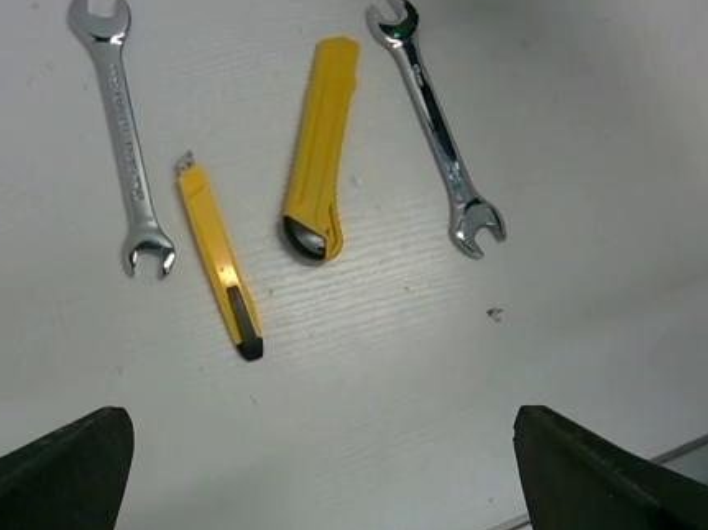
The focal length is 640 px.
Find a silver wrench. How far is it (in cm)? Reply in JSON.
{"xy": [102, 35], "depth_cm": 31.5}
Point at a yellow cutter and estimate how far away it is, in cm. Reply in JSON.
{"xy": [219, 261], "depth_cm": 31.8}
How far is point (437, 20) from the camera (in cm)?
36.7
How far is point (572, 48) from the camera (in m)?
0.391
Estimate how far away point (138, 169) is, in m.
0.314
